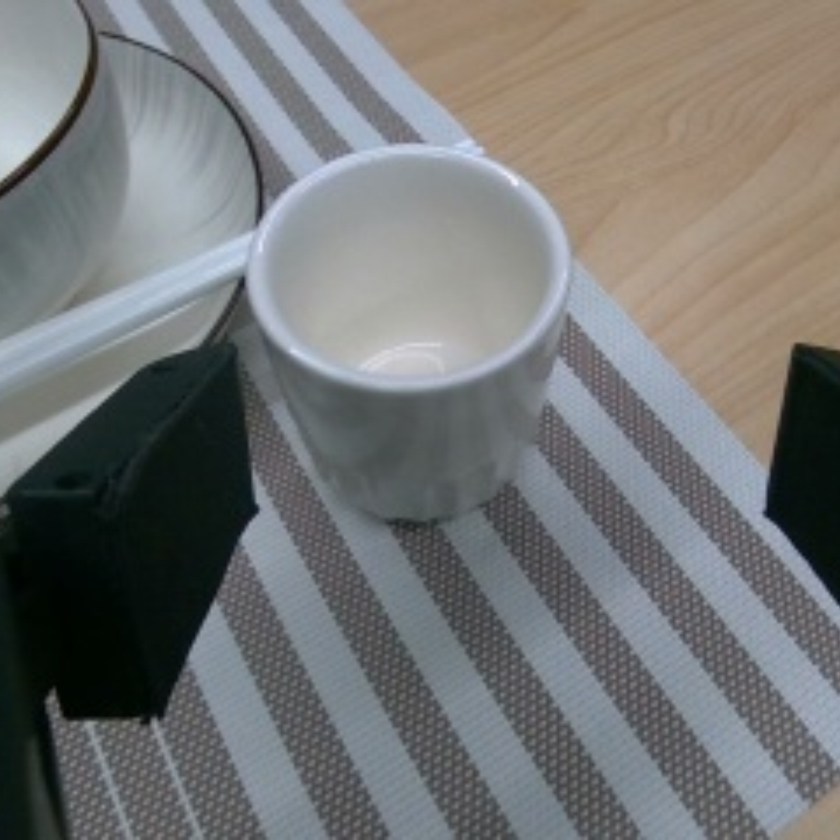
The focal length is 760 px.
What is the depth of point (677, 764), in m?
0.17
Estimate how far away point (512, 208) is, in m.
0.17
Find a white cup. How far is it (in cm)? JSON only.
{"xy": [414, 323], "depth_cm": 20.2}
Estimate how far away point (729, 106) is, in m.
0.28
